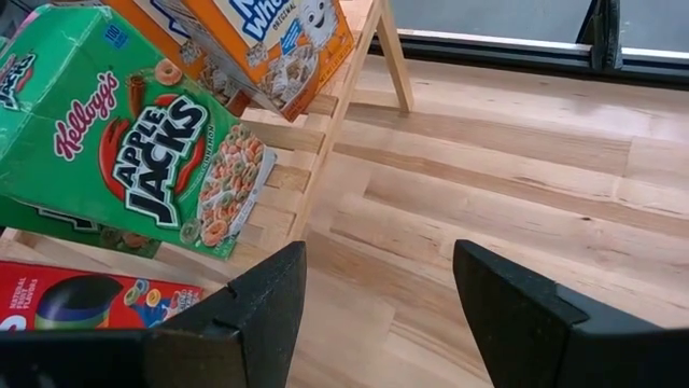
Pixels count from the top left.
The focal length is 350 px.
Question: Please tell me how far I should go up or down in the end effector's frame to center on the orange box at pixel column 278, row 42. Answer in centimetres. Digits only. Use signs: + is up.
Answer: 7

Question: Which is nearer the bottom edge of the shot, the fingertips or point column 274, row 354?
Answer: point column 274, row 354

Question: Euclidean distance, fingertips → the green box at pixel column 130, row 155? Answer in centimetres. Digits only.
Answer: 11

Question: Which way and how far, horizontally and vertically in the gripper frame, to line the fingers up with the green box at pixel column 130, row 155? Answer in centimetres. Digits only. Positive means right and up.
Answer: [-10, 2]

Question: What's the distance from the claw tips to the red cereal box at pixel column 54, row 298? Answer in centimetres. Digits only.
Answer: 13

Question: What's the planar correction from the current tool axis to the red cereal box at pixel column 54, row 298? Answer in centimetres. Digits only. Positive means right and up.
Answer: [-13, -3]

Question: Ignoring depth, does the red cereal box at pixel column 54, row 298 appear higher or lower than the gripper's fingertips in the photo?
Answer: lower

